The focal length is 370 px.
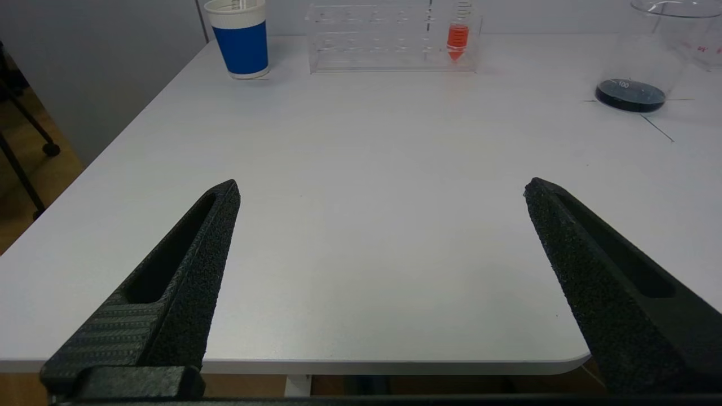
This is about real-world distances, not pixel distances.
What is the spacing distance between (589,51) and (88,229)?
692 millimetres

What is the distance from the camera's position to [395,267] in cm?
25.5

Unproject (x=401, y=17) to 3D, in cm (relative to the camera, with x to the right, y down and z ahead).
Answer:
(6.3, -25.9, 51.5)

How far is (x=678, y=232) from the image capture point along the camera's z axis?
0.893 feet

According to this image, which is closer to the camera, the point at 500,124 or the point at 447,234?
the point at 447,234

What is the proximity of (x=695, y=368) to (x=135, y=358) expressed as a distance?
0.316 feet

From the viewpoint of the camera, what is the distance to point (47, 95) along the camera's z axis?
2.697 ft

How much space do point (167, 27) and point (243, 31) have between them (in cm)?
33.0

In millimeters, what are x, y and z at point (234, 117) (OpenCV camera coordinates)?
(-145, -98, 428)

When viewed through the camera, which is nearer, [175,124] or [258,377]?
[258,377]

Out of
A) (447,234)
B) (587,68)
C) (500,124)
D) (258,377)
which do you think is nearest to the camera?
(258,377)

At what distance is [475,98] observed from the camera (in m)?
0.45

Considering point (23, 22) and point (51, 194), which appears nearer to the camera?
point (23, 22)

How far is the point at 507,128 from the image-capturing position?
0.39 m

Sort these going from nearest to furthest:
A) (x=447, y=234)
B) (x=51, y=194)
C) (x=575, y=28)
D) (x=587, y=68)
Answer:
(x=447, y=234) → (x=587, y=68) → (x=575, y=28) → (x=51, y=194)

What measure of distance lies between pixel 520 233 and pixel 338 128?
218mm

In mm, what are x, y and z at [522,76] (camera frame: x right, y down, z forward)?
(225, -168, 493)

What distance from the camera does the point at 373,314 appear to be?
0.23 m

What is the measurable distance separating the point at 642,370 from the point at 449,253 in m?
0.19

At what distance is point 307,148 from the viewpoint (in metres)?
0.37

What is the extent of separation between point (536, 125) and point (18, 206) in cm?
197.8

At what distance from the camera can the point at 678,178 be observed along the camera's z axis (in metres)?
0.32

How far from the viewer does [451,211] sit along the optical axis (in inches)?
11.66
